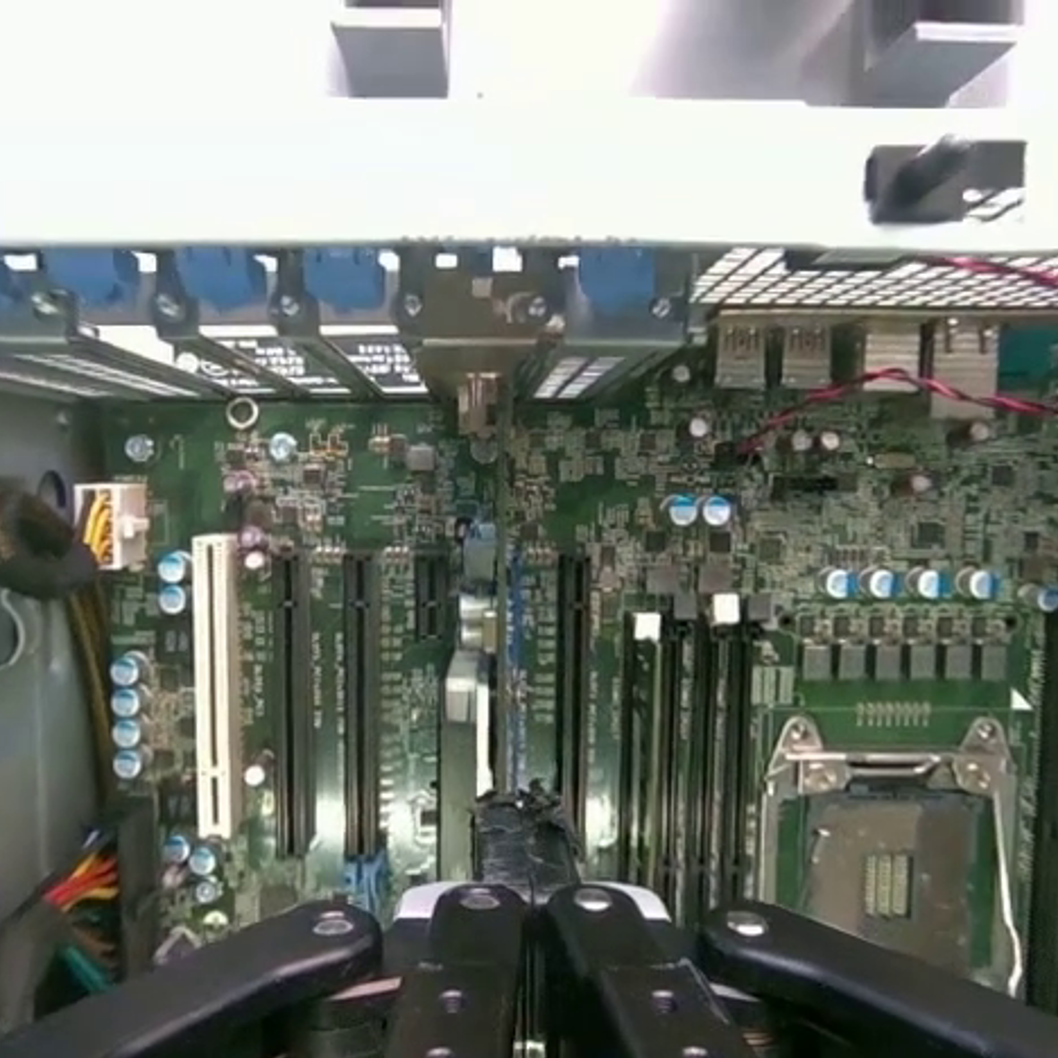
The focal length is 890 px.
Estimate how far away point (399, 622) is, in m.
0.26
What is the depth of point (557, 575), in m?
0.26
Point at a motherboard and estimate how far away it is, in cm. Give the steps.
Pixel: (762, 654)
Opposite edges: (115, 626), (1047, 682)
Apparent size = sqrt((1047 - 115)**2 + (682 - 626)**2) = 934 px
Physical size ~ 27.5 cm
Distance from the camera = focal length * physical size / apparent size = 890 * 27.5 / 934 = 26.2 cm
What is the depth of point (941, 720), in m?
0.26
